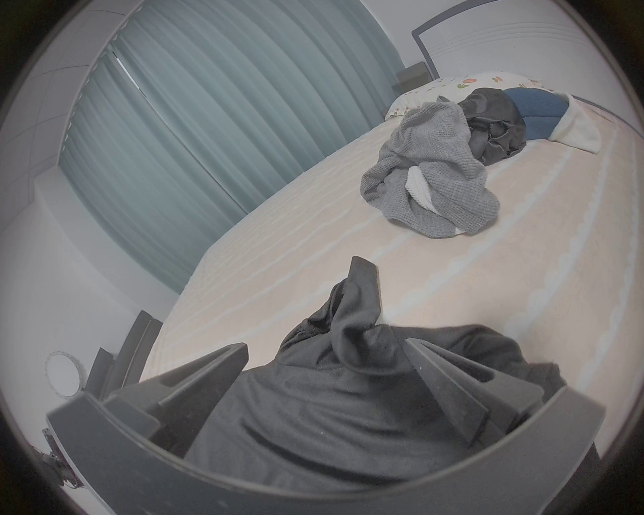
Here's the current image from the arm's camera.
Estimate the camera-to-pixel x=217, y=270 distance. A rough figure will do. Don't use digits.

Sixty-two centimetres

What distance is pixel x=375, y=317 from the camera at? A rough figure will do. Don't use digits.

Fifteen centimetres

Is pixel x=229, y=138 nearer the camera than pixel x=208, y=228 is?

Yes

